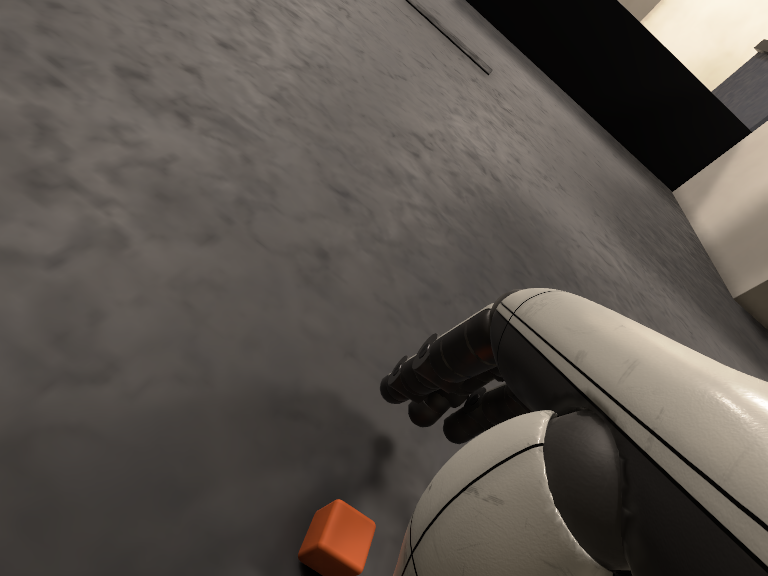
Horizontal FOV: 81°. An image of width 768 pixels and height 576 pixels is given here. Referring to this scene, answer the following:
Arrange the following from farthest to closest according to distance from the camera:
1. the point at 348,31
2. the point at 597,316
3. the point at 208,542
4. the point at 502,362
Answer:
the point at 348,31 > the point at 208,542 > the point at 502,362 > the point at 597,316

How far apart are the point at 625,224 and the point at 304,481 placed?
3.500 feet

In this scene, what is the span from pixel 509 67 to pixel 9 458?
1.618 metres

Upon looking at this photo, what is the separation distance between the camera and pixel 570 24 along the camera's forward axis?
1.780 metres

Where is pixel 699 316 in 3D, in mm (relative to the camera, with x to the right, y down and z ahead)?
(673, 61, 953)

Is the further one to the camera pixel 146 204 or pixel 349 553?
pixel 146 204

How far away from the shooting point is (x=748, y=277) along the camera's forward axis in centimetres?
129.8

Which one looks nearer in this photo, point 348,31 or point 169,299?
point 169,299

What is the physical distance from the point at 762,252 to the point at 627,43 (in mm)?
977

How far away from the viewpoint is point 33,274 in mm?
229

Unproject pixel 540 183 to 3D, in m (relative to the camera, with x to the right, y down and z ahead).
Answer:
(0.302, -0.202, 0.863)

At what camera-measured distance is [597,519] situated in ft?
0.279

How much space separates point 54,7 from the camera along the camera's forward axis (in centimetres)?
36.1

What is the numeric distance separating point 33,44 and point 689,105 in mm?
2172

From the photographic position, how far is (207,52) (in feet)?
1.486

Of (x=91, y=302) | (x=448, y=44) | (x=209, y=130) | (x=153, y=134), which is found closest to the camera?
(x=91, y=302)

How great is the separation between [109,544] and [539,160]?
3.210ft

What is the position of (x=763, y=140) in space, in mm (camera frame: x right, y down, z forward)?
(1417, -551, 1668)

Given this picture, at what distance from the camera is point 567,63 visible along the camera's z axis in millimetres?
1853

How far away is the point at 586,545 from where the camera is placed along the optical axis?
88mm

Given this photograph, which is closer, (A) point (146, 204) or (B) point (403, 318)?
(A) point (146, 204)

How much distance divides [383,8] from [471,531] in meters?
1.103

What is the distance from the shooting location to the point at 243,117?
0.421 m
